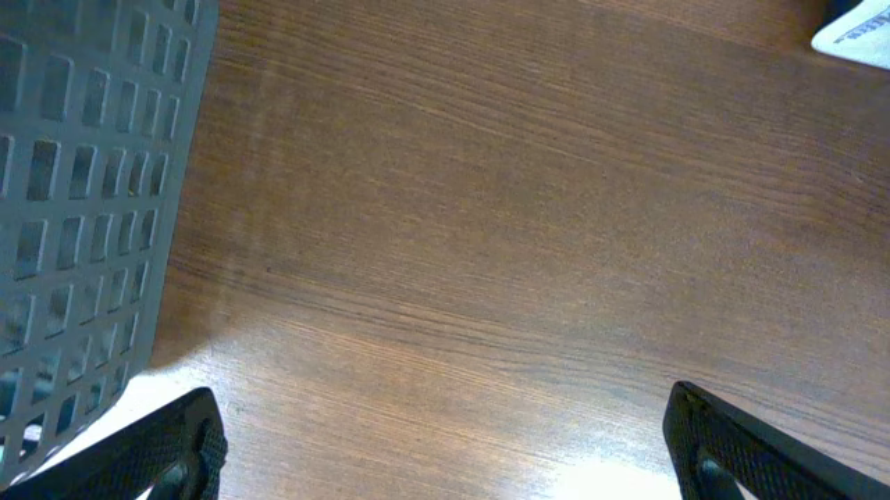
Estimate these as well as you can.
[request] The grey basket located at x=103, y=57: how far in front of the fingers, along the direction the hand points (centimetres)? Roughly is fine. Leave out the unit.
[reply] 17
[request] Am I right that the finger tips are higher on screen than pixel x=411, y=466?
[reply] yes
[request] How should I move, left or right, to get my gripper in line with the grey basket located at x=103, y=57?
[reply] left
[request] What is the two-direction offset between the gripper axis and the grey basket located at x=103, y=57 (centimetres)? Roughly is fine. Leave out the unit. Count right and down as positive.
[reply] [-17, -6]
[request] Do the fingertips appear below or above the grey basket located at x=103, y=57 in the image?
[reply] below
